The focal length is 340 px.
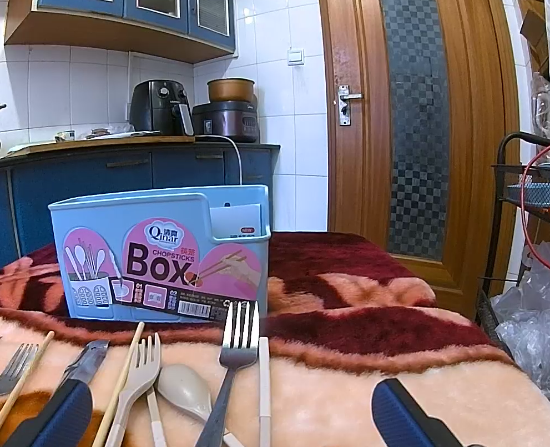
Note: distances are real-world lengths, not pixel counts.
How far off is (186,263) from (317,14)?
5.253ft

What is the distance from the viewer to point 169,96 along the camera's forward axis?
1270mm

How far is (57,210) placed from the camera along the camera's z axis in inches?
9.63

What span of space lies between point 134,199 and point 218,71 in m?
1.724

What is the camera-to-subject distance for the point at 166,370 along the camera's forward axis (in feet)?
0.592

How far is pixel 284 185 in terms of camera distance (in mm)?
1688

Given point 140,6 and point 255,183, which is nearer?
point 140,6

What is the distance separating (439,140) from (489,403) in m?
1.314

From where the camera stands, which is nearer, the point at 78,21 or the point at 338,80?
the point at 78,21

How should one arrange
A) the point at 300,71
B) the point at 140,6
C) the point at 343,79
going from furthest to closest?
the point at 300,71 → the point at 343,79 → the point at 140,6

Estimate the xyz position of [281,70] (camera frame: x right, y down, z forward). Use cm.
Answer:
(4.9, -76.1, 157.5)

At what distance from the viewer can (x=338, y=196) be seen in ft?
4.794

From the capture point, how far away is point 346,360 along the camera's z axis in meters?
0.210

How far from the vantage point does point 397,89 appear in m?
1.289

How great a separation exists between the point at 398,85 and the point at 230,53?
0.874 meters

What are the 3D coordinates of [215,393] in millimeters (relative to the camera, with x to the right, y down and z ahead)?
(-32, 96, 173)

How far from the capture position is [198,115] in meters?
1.520

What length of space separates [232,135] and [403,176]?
75.5 cm

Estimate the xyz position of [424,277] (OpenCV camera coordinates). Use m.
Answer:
(0.658, 0.208, 1.373)

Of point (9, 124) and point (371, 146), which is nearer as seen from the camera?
point (9, 124)

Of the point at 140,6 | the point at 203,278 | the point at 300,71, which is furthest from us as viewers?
the point at 300,71

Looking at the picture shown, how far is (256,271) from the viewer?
26.8 centimetres

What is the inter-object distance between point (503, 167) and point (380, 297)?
1.022 ft
